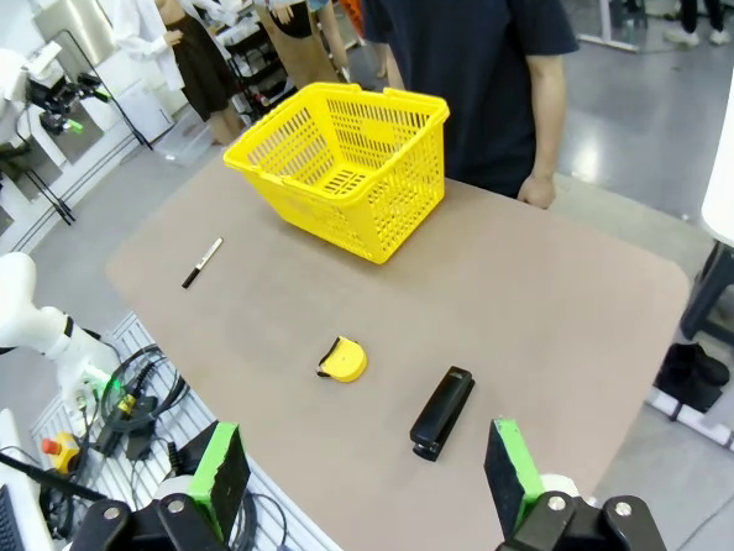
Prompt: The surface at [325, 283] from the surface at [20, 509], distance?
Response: 933mm.

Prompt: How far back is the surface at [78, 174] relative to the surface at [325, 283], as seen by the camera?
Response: 3039mm.

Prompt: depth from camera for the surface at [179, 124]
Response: 3967mm.

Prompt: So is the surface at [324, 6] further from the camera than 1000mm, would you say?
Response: Yes.

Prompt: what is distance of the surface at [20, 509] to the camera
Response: 726mm.

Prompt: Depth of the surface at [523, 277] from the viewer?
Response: 642mm.

